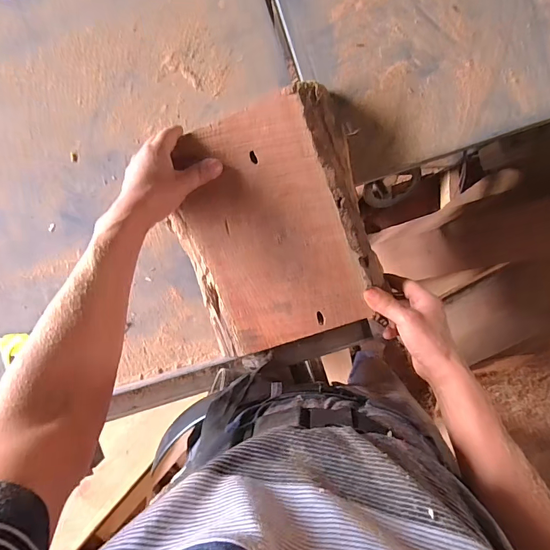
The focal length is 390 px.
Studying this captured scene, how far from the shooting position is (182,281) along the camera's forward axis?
56.5 centimetres

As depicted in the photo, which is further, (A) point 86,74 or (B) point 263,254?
(A) point 86,74

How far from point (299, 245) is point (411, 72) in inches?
11.43

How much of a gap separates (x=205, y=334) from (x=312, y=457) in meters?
0.321

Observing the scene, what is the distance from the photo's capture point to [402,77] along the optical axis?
0.535 m

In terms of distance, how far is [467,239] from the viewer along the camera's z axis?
91.5 cm

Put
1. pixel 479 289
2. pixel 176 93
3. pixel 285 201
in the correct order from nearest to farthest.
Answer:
pixel 285 201, pixel 176 93, pixel 479 289

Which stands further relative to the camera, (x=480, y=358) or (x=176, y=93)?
(x=480, y=358)

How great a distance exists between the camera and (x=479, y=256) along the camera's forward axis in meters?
0.946

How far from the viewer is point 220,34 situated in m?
0.548

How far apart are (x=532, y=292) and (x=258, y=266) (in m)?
0.818

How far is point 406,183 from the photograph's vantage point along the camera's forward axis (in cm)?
79.5

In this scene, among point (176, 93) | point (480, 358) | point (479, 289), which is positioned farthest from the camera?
point (480, 358)

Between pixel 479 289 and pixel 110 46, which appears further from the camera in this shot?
pixel 479 289

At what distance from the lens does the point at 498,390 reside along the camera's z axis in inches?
47.44

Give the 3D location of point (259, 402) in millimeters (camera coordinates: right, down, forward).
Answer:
(-17, 136, 413)

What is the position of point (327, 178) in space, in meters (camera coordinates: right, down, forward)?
(0.068, -0.125, 0.496)

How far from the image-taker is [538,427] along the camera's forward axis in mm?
1219

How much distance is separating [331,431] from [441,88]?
483 mm

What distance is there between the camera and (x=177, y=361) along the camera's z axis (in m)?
0.571

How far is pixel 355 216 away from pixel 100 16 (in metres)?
0.465

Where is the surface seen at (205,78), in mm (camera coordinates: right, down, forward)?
(-99, -280, 550)

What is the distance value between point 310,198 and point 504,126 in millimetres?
290
